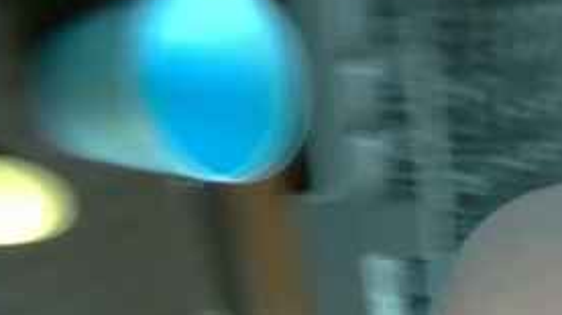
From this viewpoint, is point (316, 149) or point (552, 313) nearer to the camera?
point (552, 313)

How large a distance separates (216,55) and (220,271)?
0.411ft

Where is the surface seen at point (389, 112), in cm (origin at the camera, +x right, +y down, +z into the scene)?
(6.0, -2.4, 35.9)

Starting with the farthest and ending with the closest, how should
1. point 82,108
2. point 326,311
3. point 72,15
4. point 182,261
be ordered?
point 326,311
point 182,261
point 72,15
point 82,108

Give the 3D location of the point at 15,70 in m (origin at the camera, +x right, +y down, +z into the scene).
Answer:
(-0.104, -0.034, 0.295)

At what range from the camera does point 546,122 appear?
67.6 centimetres

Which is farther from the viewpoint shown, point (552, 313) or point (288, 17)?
point (288, 17)

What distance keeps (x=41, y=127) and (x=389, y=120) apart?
0.550 feet

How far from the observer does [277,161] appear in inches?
16.03

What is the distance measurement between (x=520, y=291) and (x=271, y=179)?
12.34 inches

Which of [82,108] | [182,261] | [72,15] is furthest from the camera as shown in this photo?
[182,261]

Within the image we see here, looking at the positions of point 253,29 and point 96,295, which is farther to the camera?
point 96,295

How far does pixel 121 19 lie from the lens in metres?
0.248

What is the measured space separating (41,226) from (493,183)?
407 millimetres

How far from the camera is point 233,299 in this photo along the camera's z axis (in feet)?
1.203

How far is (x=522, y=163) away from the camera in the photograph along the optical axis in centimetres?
62.7

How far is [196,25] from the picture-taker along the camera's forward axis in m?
0.286

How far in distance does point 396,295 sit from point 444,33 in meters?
0.240

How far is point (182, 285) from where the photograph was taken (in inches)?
13.77

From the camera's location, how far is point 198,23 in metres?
0.286

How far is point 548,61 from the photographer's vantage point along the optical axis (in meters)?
0.687

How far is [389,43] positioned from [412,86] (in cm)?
2.6

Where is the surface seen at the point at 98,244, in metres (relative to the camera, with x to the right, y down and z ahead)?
(-0.081, 0.041, 0.318)
